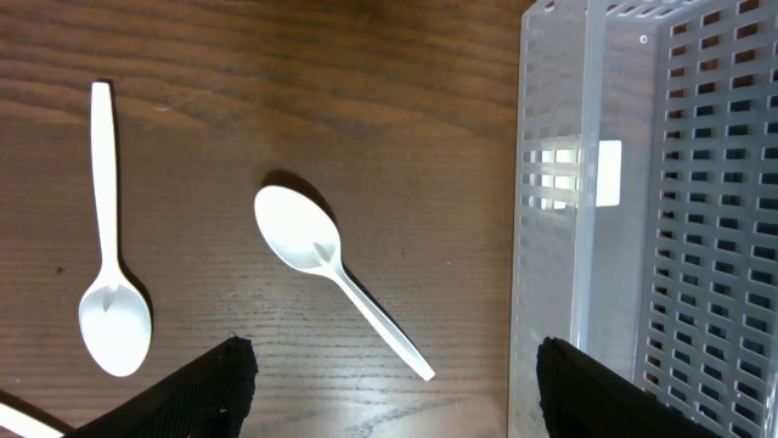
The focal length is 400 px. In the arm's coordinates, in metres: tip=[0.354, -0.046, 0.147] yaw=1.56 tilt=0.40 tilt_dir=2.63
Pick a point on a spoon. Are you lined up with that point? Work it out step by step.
Spoon: pixel (319, 263)
Going straight down, the gripper lands at: (340, 247)
Gap right in the image ≈ -0.013 m
Gap up in the image ≈ -0.010 m
Image right, in the arm's axes = (cos(yaw), sin(yaw)) = (cos(1.56), sin(1.56)) = (0.011, 1.000)
Image up, in the arm's axes = (-sin(yaw), cos(yaw)) = (-1.000, 0.011)
Move = gap right * image right + gap up * image up = -0.013 * (0.011, 1.000) + (-0.010) * (-1.000, 0.011) = (0.010, -0.013) m
New position = tip + move = (0.354, -0.046) + (0.010, -0.013) = (0.364, -0.059) m
Distance to move = sqrt(0.010^2 + (-0.013)^2) = 0.016 m
Lined up (within 0.02 m)? 0.016 < 0.02, so yes
